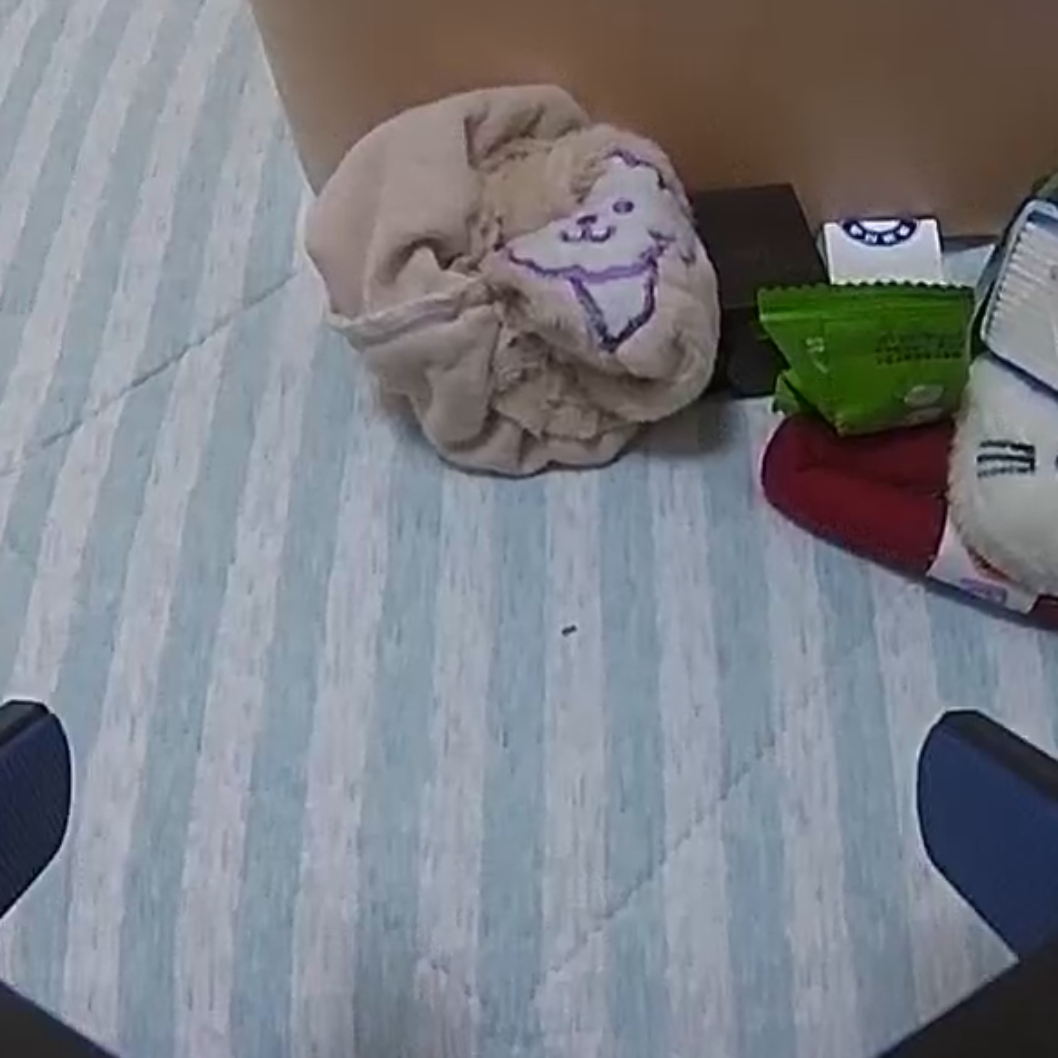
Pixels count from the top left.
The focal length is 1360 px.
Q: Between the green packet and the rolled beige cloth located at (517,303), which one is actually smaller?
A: the green packet
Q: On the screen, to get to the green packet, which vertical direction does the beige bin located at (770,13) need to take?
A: down
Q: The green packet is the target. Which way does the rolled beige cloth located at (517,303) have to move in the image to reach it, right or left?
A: right
